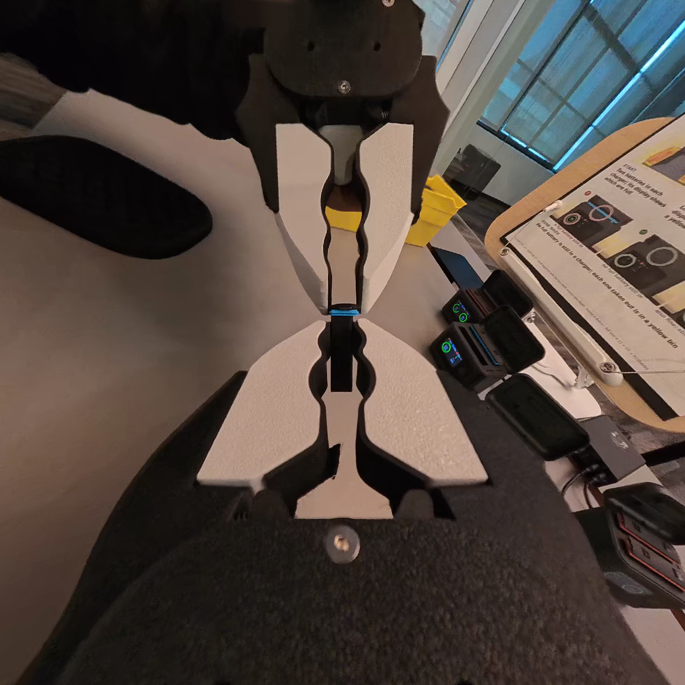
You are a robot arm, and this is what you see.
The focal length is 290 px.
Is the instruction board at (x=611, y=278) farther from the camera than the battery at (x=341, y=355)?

Yes.

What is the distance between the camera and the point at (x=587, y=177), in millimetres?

~384 millimetres.

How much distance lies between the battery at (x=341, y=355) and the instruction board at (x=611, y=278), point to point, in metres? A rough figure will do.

~0.37 metres.

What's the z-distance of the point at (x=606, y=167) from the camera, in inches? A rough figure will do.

~15 inches.

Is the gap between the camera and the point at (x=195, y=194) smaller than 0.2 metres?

No.

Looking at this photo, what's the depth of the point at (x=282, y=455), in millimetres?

~68 millimetres.

